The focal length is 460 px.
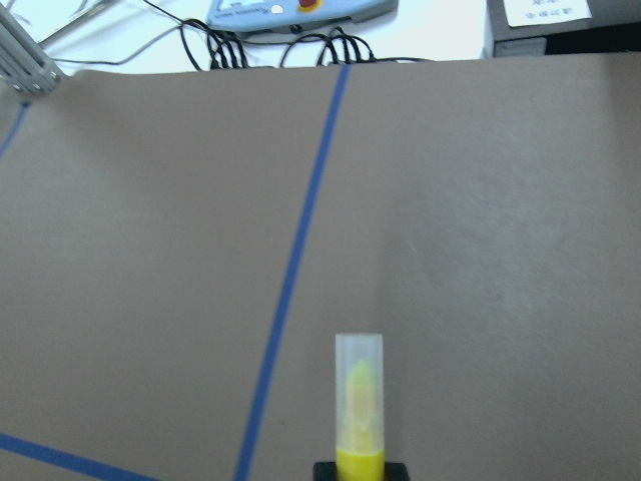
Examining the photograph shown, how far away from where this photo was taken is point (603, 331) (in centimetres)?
29.2

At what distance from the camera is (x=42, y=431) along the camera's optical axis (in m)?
0.35

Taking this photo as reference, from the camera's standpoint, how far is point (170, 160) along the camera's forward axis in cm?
46.6

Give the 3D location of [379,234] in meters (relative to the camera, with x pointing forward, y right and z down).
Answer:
(0.366, 0.046, -0.003)

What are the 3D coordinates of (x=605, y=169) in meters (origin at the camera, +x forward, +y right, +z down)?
(0.346, 0.214, -0.052)

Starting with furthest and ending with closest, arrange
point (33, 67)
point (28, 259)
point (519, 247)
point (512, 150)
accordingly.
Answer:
point (33, 67) → point (28, 259) → point (512, 150) → point (519, 247)

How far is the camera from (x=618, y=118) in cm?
36.5

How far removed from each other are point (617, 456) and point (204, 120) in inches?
17.35

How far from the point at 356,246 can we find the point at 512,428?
165 mm

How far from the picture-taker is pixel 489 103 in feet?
1.32

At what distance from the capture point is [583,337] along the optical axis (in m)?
0.29

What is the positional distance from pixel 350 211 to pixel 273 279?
0.274 ft

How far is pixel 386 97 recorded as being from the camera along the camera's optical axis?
1.434 ft

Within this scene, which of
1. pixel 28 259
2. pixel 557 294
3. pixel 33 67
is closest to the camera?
pixel 557 294

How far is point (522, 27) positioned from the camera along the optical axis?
0.49m

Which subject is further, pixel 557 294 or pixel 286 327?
pixel 286 327

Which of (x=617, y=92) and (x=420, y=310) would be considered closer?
(x=420, y=310)

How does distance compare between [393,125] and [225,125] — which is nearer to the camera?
[393,125]

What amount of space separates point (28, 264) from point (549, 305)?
45.5cm

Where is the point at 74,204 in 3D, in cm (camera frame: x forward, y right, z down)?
(47.0, -25.0, -3.5)

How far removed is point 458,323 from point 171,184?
295 mm

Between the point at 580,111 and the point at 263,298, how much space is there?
0.30 metres

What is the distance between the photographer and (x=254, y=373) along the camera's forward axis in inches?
13.16
